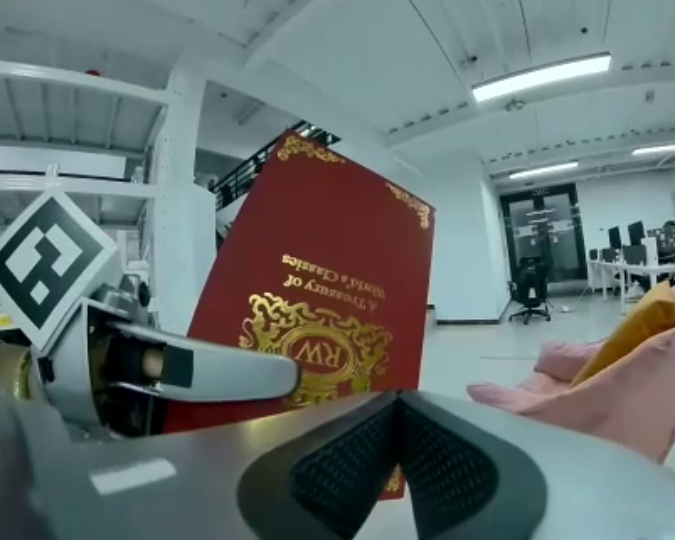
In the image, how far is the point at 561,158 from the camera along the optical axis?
298.5 centimetres

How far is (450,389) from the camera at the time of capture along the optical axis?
1.820 metres

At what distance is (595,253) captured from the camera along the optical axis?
3385mm

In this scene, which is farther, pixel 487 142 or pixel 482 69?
pixel 487 142

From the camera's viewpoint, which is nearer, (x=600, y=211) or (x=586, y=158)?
(x=586, y=158)

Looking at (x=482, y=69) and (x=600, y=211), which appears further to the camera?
(x=600, y=211)

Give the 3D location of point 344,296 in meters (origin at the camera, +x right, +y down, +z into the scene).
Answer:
(0.005, 0.020, 0.188)

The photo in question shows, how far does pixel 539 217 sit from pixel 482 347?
415.6 centimetres

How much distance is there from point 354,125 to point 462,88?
1302mm

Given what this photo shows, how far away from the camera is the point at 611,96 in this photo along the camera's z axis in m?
1.532

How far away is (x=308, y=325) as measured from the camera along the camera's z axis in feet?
0.570

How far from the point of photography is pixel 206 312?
159 mm

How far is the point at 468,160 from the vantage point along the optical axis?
11.690 feet

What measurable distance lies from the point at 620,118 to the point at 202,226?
20.014ft

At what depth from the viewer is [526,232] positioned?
481.4 cm

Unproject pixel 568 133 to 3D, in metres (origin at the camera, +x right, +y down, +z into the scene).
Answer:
(3.403, -2.179, 2.563)

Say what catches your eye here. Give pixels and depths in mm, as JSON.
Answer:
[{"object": "chair", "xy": [623, 381], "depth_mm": 286}]

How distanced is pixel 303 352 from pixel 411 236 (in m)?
0.140
